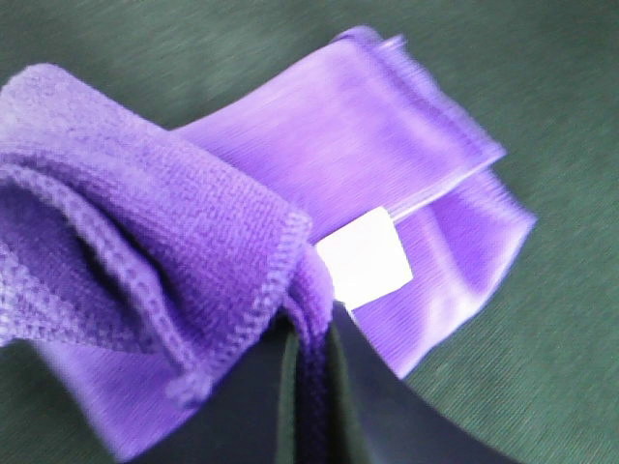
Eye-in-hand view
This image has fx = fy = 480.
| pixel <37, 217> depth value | 4.0 in |
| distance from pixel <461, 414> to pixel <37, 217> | 6.5 in |
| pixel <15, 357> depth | 6.5 in |
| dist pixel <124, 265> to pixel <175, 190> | 0.8 in |
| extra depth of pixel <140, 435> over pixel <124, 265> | 2.2 in |
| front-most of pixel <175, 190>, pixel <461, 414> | Pixel <175, 190> |
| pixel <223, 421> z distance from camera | 2.7 in |
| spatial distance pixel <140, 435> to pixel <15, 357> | 2.1 in |
